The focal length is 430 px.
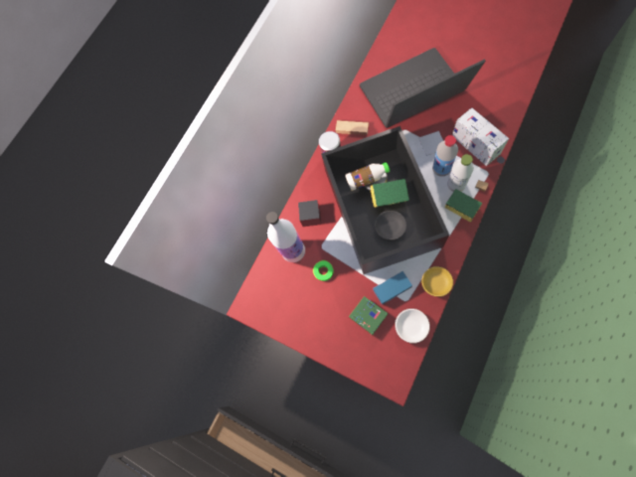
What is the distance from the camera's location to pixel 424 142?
56.31 inches

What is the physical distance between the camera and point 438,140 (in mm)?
1426

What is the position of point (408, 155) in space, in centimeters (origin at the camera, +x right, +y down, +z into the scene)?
(27.6, -25.2, 130.3)

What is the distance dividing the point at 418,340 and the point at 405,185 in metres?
0.469

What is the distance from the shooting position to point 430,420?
5.790ft

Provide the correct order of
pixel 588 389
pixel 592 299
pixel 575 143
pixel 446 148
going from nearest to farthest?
pixel 588 389 → pixel 592 299 → pixel 446 148 → pixel 575 143

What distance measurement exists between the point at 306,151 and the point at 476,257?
0.902m

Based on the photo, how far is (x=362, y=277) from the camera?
1320mm

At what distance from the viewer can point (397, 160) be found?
1425 mm

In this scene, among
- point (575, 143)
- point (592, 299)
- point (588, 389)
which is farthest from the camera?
point (575, 143)

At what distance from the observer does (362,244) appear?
4.425ft

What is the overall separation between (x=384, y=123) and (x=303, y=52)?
35.8 cm

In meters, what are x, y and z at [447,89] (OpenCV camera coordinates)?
(0.416, -0.476, 1.377)

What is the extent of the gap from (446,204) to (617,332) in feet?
1.951

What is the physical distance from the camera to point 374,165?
4.368ft

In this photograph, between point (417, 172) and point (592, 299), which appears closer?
point (592, 299)

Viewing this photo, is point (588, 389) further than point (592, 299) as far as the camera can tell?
No

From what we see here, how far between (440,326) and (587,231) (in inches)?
30.61

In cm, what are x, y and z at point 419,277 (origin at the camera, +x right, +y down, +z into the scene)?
(30.7, 11.8, 129.7)

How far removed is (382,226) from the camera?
1356mm

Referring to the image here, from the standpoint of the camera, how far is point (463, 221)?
1.335 metres

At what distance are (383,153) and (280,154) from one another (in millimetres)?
388
